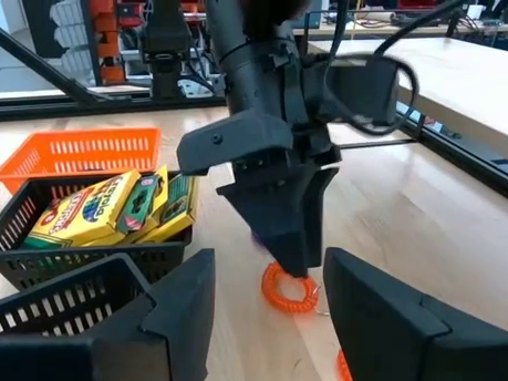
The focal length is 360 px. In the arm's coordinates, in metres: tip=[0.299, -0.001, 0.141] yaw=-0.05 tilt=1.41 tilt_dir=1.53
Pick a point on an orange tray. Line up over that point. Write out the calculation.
Orange tray: pixel (71, 153)
Spot straight below the gripper: below the picture
Gap right in the picture: about -0.215 m
Gap up in the picture: about 0.322 m
Picture right, in the arm's axes = (cos(yaw), sin(yaw)) = (cos(-0.05), sin(-0.05)) = (0.999, -0.050)
Picture up, in the arm's axes = (-sin(yaw), cos(yaw)) = (0.050, 0.999)
Move = gap right * picture right + gap up * picture up = -0.215 * (0.999, -0.050) + 0.322 * (0.050, 0.999) = (-0.199, 0.332) m
Target = tip + move = (0.299, -0.001) + (-0.199, 0.332) = (0.100, 0.331) m
Distance to move = sqrt((-0.199)^2 + 0.332^2) = 0.387 m
Lined up to begin with (within 0.02 m)? 0.387 >= 0.02, so no
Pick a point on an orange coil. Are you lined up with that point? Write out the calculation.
Orange coil: pixel (288, 305)
Spot straight below the gripper: below the picture
Gap right in the picture: about 0.026 m
Gap up in the picture: about 0.114 m
Picture right, in the arm's axes = (cos(yaw), sin(yaw)) = (cos(-0.05), sin(-0.05)) = (0.999, -0.050)
Picture up, in the arm's axes = (-sin(yaw), cos(yaw)) = (0.050, 0.999)
Move = gap right * picture right + gap up * picture up = 0.026 * (0.999, -0.050) + 0.114 * (0.050, 0.999) = (0.032, 0.113) m
Target = tip + move = (0.299, -0.001) + (0.032, 0.113) = (0.331, 0.112) m
Distance to move = sqrt(0.032^2 + 0.113^2) = 0.117 m
Lined up (within 0.02 m)? 0.117 >= 0.02, so no
